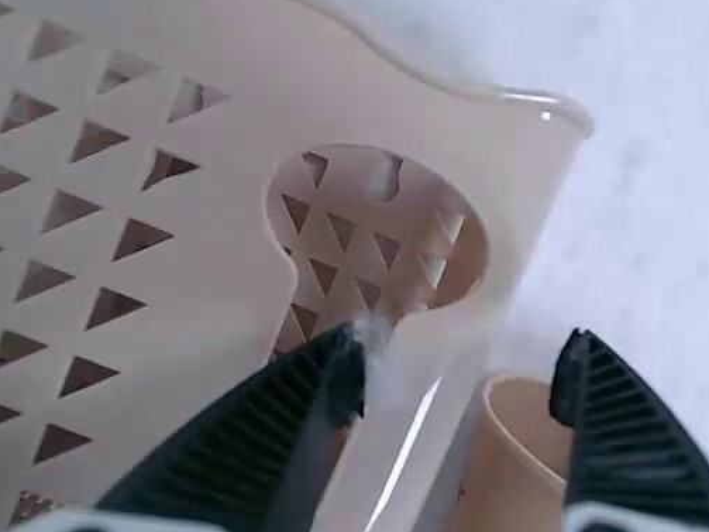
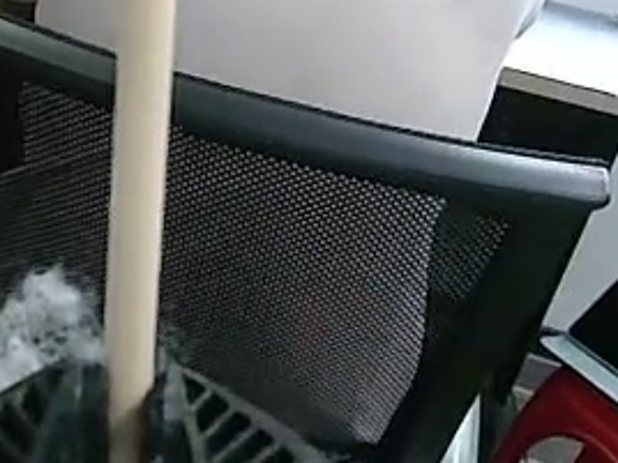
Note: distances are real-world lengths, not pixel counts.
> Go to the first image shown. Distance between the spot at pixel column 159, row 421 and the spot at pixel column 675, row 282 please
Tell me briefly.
Approximately 164 millimetres.
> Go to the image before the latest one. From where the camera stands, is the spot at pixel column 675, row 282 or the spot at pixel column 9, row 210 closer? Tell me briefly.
The spot at pixel column 9, row 210, I think.
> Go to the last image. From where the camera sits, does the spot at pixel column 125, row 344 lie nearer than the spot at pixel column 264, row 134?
yes
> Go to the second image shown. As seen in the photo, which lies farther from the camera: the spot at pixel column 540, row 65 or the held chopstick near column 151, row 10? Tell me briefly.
That's the spot at pixel column 540, row 65.
